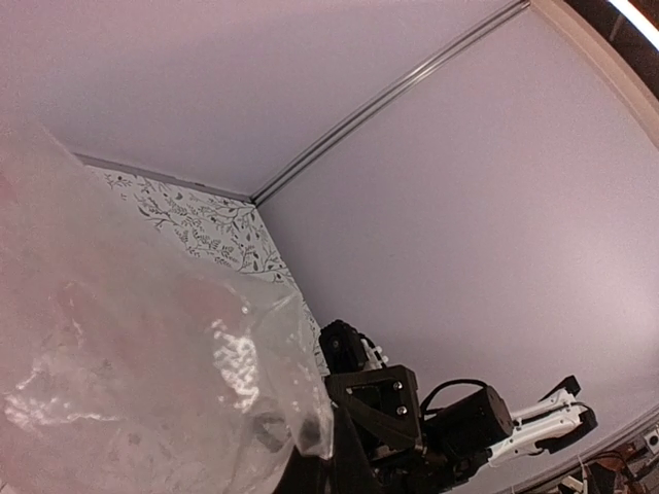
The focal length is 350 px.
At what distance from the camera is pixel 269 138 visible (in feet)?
2.521

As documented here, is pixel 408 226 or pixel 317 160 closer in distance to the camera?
pixel 408 226

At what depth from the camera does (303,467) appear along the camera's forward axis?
0.207 feet

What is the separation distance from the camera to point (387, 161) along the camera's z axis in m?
0.838

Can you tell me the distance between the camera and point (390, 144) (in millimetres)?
838

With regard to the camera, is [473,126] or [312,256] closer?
[473,126]

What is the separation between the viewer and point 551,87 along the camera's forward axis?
672 millimetres

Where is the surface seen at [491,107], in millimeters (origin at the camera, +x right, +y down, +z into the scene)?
(396, -322, 735)

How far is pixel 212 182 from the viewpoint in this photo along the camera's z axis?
31.53 inches

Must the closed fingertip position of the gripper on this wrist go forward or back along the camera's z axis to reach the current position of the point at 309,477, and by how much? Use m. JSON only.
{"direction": "back", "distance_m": 0.034}

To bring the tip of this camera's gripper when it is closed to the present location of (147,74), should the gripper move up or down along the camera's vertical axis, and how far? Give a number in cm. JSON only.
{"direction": "up", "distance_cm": 30.6}

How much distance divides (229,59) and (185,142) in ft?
0.635

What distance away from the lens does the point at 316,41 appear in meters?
0.574

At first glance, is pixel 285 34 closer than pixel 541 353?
Yes

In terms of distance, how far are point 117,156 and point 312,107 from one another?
1.407 feet

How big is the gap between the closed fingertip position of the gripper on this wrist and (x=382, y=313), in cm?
74.8

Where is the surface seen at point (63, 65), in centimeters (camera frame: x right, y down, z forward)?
(-35.5, -23.9, 34.1)

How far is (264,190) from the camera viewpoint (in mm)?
955

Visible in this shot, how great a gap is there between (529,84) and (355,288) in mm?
668

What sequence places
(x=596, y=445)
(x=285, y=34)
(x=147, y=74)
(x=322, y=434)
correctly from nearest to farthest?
(x=322, y=434), (x=147, y=74), (x=285, y=34), (x=596, y=445)

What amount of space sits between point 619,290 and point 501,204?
1.141 feet

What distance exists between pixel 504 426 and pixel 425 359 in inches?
20.69

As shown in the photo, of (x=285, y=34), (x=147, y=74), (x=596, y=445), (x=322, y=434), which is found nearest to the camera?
(x=322, y=434)

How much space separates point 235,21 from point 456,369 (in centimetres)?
82.0

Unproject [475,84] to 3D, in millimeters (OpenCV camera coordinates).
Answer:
(366, -387, 753)

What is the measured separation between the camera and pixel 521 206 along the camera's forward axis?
2.297ft

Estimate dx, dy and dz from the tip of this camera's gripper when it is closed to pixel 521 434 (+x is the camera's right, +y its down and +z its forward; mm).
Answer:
(240, 186, 249)
